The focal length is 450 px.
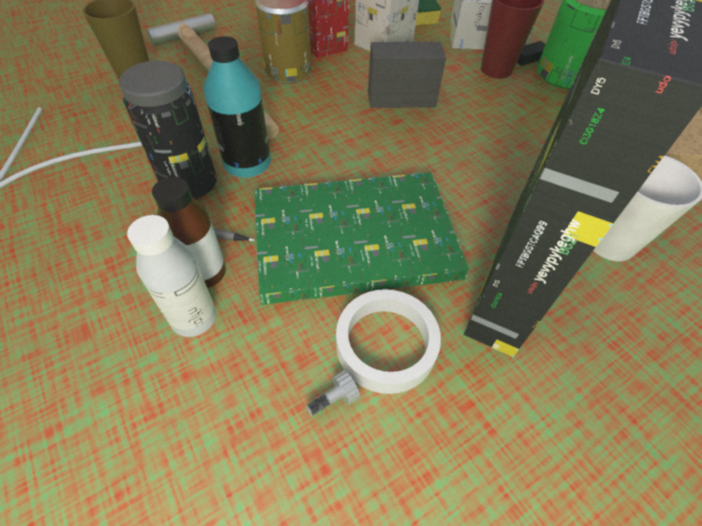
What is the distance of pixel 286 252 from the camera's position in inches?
18.69

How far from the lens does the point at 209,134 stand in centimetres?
62.0

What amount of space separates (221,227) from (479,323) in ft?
1.003

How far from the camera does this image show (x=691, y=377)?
0.424 meters

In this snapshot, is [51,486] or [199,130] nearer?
[51,486]

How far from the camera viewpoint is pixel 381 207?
0.518 m

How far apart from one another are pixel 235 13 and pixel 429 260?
654 mm

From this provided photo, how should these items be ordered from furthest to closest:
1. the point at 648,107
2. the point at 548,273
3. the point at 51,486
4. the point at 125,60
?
the point at 125,60 > the point at 51,486 > the point at 548,273 > the point at 648,107

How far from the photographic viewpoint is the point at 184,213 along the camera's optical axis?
1.288 feet

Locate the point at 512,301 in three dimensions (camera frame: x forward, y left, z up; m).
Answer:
(0.372, -0.135, -0.032)

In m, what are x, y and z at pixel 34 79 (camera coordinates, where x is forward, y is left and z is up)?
(0.688, 0.487, 0.283)

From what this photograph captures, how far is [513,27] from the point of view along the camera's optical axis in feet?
2.126

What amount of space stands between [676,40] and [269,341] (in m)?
0.373

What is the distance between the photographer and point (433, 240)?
49.0cm

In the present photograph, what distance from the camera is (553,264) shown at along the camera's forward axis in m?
0.322

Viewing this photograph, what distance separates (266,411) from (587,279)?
0.365 metres

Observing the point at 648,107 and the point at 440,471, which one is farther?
the point at 440,471

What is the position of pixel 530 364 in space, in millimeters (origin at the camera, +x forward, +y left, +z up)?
(428, -172, -97)

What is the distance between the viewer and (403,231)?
496 mm

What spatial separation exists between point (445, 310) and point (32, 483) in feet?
1.275

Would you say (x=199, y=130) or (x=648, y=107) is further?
(x=199, y=130)

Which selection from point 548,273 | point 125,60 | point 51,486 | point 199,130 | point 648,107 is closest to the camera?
point 648,107

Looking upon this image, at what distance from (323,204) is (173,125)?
177 mm
